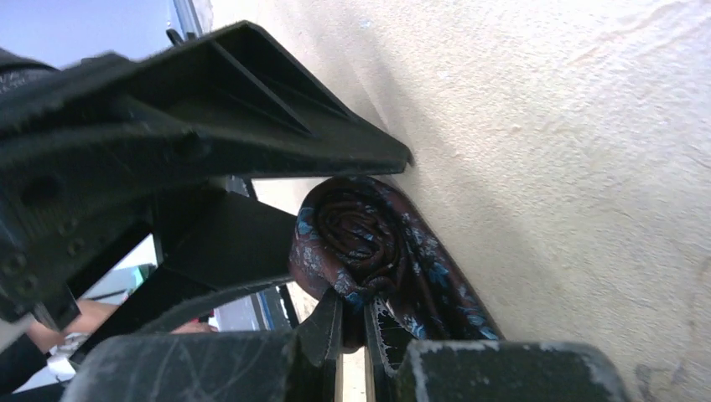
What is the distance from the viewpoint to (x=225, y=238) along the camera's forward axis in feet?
0.562

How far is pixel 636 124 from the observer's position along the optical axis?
0.256ft

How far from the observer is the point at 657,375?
0.083 metres

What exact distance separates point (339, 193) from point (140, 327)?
92mm

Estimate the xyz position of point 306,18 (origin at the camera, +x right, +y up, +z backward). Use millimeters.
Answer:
(-32, 107, -206)

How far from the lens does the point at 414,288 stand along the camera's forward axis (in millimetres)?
138

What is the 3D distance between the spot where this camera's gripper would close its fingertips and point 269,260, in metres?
0.047

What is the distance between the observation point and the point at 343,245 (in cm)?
13.5

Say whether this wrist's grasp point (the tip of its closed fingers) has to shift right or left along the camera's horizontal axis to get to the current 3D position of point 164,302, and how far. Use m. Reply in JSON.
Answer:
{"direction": "left", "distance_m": 0.077}

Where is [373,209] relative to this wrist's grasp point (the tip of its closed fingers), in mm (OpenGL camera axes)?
(7, 34, -1)

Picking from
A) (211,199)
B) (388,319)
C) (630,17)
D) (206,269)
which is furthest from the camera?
(211,199)

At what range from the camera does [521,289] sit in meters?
0.112

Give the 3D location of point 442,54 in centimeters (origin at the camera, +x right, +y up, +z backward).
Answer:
(2.7, 5.1, -12.3)

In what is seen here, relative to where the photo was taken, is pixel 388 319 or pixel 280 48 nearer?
pixel 388 319

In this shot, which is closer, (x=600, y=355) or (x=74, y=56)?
(x=600, y=355)

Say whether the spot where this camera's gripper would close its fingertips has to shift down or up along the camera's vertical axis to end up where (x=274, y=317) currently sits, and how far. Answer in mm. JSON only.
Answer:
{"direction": "down", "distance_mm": 78}

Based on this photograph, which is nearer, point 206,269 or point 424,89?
point 424,89

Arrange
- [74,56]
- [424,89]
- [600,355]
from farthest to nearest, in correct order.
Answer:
[74,56], [424,89], [600,355]

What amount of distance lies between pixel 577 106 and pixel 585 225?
0.098 ft

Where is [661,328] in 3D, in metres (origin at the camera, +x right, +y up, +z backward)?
(0.068, -0.028, -0.081)

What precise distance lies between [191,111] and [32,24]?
0.726 meters

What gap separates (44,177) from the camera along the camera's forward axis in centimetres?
7.6

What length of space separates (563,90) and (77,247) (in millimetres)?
147

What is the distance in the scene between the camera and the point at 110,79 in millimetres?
91

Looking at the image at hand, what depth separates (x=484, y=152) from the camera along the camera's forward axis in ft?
0.378

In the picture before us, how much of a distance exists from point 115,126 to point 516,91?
0.341ft

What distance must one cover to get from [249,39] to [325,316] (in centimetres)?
10.2
